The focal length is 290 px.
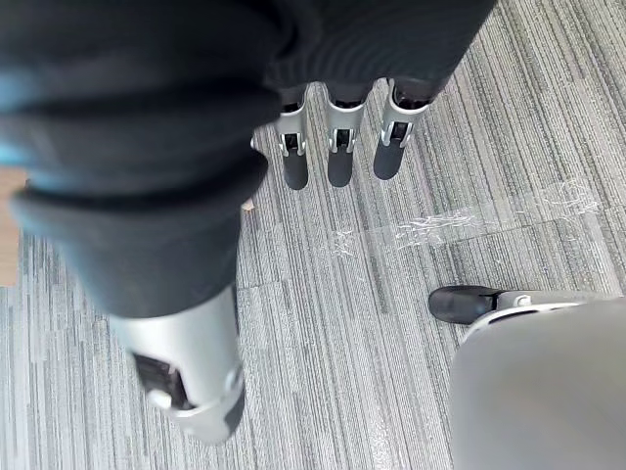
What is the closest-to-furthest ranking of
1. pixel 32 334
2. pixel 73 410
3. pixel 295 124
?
pixel 295 124 < pixel 73 410 < pixel 32 334

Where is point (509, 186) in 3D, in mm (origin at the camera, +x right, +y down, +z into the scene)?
(366, -108, 528)

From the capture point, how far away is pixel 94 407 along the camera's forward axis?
3.009 ft

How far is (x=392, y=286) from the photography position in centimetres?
58.8

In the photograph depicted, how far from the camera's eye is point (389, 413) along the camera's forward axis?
1.876ft

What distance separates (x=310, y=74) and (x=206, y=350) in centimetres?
6.4

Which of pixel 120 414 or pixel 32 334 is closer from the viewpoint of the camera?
pixel 120 414

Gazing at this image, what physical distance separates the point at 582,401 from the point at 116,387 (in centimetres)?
106.7

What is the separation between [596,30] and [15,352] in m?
1.975

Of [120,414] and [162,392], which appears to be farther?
[120,414]

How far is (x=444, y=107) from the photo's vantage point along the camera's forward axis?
0.581 metres

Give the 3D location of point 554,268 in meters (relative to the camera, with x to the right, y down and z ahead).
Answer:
(0.419, 0.037, 0.494)

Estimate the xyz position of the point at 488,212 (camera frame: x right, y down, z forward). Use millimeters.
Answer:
(334, -61, 535)

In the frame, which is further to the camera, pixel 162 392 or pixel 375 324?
pixel 375 324

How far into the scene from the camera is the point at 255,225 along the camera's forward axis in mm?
726

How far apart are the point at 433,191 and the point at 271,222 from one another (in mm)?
359

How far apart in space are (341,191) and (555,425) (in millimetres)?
550

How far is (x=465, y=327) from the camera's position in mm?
534

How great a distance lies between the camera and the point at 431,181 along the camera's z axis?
57.5 centimetres

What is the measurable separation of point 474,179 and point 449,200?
0.185 feet

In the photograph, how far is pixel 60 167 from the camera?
37mm

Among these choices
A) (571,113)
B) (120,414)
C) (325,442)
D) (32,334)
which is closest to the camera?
(571,113)

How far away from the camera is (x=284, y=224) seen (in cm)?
69.2
